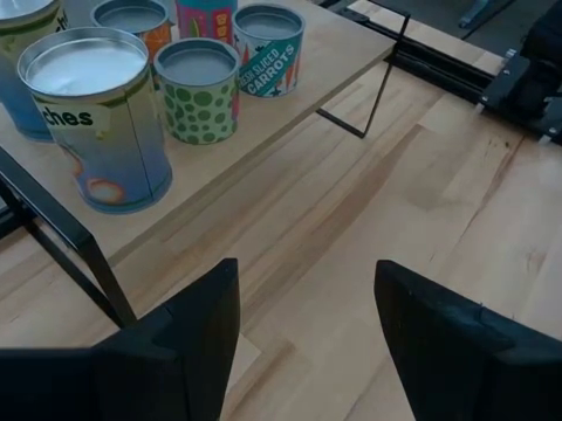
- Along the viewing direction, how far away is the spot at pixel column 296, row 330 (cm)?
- 37.7 centimeters.
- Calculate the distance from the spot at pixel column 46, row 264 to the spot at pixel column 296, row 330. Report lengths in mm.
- 272 millimeters.
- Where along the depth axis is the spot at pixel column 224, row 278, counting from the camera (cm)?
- 8.8 centimeters.
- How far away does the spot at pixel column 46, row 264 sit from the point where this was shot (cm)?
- 39.6 centimeters.
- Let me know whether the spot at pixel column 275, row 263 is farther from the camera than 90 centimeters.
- No.
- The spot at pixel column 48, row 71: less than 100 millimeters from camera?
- No.
